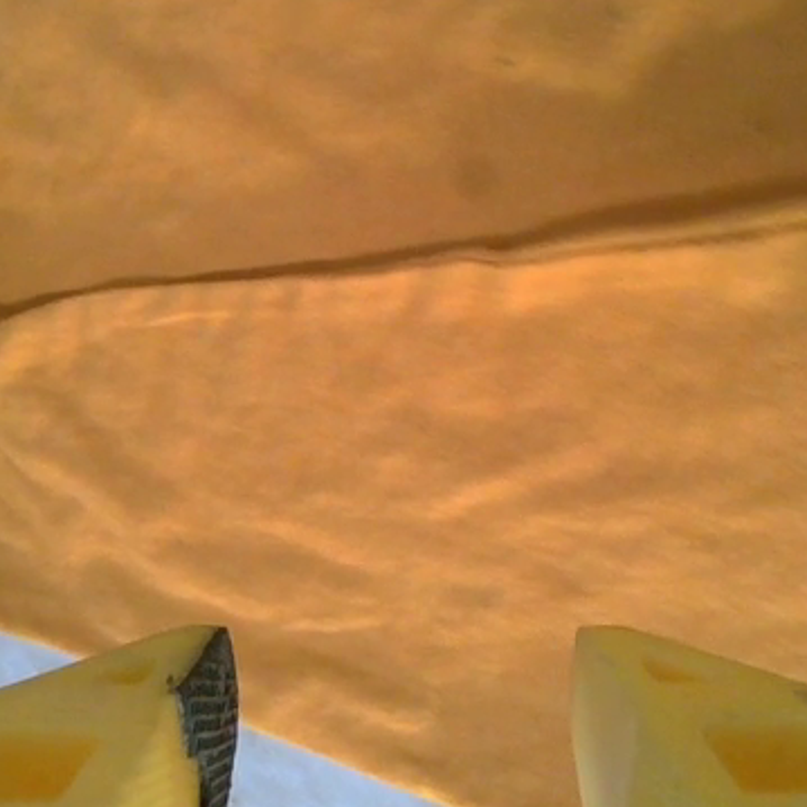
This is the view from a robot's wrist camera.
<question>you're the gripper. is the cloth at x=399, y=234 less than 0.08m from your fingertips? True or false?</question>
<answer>False</answer>
